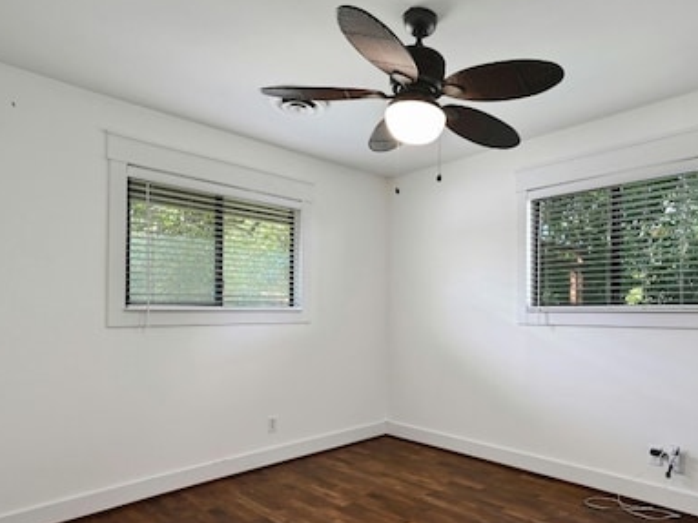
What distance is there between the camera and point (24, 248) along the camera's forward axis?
3.05 meters

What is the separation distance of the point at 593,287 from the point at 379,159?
2094 mm

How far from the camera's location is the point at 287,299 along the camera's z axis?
418 cm

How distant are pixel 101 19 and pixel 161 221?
1.33 m

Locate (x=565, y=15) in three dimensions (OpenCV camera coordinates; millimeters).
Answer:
(971, -1085, 2116)

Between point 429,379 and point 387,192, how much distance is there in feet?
6.11

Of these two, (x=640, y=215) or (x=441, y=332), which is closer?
(x=640, y=215)

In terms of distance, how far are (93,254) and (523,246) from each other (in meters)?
2.82

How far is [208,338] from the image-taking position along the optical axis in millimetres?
3658

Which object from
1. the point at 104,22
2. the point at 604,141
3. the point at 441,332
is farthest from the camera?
the point at 441,332

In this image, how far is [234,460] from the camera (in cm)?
367

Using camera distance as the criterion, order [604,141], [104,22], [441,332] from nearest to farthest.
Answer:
[104,22] → [604,141] → [441,332]

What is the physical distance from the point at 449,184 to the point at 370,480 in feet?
8.16

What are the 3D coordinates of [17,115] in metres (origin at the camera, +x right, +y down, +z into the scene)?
(-1.71, -0.75, 3.10)

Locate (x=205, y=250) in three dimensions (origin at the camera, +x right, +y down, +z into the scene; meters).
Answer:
(-0.97, -0.06, 3.76)

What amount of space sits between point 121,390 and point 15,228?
1058mm

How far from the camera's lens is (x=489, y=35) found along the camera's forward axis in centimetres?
231

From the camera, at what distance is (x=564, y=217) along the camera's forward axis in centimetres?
333

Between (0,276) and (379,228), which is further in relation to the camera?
(379,228)

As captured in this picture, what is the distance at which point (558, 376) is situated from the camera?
3.21 metres

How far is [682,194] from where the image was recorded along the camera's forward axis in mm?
2667

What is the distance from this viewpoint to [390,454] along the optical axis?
3.96 m

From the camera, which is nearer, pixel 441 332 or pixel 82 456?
pixel 82 456
